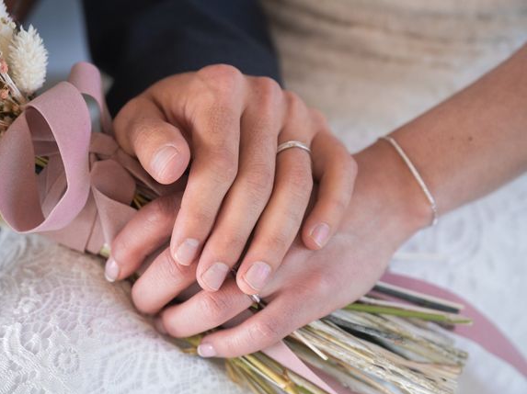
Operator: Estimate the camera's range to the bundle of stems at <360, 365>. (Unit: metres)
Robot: 0.534 m
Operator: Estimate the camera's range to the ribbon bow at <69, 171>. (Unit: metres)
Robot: 0.478 m
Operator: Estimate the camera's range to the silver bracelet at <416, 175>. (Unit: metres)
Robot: 0.594 m
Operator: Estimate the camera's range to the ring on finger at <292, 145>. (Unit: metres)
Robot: 0.535 m
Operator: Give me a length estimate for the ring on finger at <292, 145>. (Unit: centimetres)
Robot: 1.9 cm
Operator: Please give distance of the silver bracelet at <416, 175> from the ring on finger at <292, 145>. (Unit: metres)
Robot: 0.108 m
